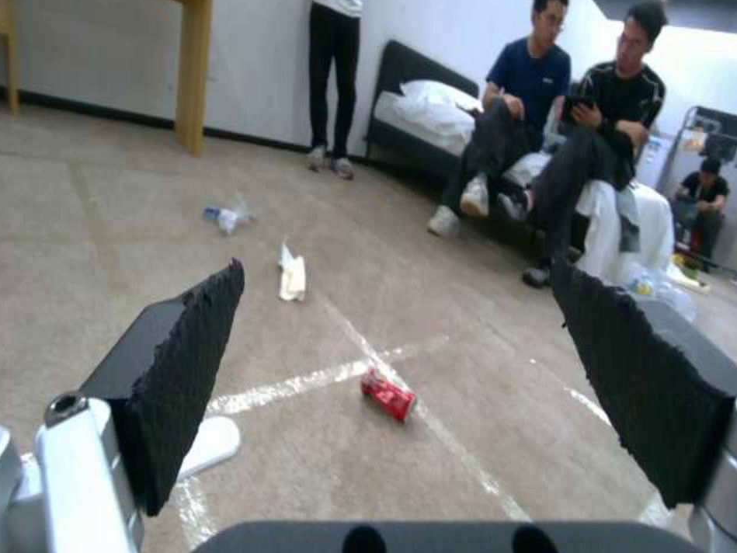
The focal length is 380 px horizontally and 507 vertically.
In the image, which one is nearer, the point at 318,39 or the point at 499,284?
the point at 499,284

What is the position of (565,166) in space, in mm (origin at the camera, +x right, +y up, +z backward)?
(1040, 435, -1989)

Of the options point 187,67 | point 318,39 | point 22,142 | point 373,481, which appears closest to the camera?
point 373,481

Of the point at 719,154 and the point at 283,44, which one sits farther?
the point at 719,154

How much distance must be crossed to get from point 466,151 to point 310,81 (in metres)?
1.148

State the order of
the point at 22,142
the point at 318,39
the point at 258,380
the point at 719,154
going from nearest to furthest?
1. the point at 258,380
2. the point at 22,142
3. the point at 318,39
4. the point at 719,154

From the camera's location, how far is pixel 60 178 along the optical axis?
137.8 centimetres

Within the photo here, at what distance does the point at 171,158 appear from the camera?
1.943 metres

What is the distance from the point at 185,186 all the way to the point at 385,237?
37.61 inches

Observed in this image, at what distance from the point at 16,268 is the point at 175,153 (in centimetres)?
123.4

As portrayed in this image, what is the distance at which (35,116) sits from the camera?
1.828 m

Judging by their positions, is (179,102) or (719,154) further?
(719,154)

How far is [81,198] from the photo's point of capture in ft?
4.249

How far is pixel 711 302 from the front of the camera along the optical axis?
10.223 ft

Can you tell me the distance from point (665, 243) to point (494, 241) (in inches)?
55.19

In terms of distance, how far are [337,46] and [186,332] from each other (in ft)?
9.127

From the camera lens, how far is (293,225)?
1707mm

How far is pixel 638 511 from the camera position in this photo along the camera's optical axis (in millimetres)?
881

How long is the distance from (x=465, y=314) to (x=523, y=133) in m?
1.362

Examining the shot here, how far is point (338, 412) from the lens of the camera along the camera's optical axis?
2.802ft

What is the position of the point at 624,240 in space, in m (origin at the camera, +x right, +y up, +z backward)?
(1.475, 0.157, -2.174)

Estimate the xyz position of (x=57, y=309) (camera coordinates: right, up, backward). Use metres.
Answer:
(-0.699, -0.056, -0.844)

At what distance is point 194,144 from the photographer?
208.6 cm
